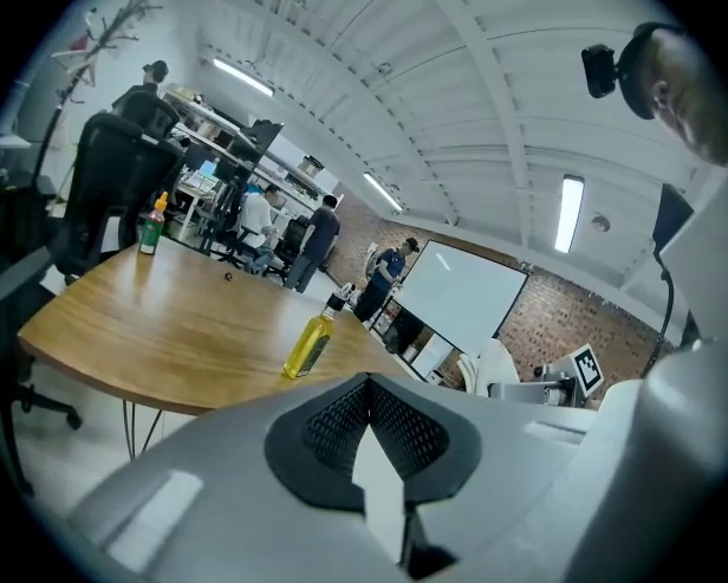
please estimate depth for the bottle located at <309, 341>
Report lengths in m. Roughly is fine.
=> approx. 0.34 metres
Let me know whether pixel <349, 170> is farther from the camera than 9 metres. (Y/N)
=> N
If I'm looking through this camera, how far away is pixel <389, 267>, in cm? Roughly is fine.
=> approx. 235 centimetres
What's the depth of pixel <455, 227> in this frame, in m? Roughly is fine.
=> approx. 3.38 metres
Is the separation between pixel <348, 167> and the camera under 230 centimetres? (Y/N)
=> N
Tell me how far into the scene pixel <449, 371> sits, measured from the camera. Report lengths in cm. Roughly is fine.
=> approx. 256 centimetres
